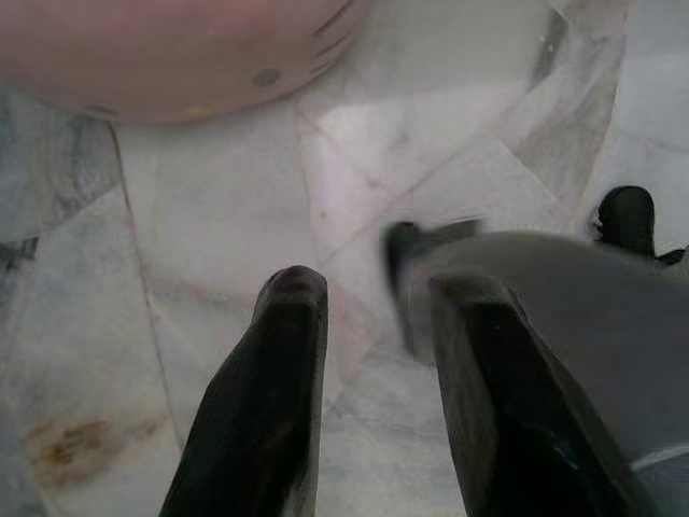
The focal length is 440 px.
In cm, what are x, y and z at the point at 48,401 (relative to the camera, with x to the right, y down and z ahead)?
(-45.9, 22.2, 66.7)

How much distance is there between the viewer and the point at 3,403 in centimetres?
67.3

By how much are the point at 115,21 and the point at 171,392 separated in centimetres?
51.0

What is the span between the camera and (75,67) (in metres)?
0.363

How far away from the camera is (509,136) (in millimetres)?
585

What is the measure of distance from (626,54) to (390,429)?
1.986 ft

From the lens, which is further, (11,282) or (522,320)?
(11,282)

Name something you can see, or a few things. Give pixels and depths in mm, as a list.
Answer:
- pink pillow (172, 49): 356 mm

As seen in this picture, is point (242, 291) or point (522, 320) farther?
point (242, 291)

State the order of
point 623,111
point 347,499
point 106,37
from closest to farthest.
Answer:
point 106,37 → point 623,111 → point 347,499

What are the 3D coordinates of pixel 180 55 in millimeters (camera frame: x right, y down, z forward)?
(-141, -170, 365)

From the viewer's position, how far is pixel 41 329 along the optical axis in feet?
2.140

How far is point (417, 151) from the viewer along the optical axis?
59.3cm

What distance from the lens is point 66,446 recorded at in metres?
0.676

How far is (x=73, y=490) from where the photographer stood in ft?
2.255

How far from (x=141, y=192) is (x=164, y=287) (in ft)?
0.455

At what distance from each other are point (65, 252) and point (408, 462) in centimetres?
59.4

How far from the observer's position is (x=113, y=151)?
23.98 inches
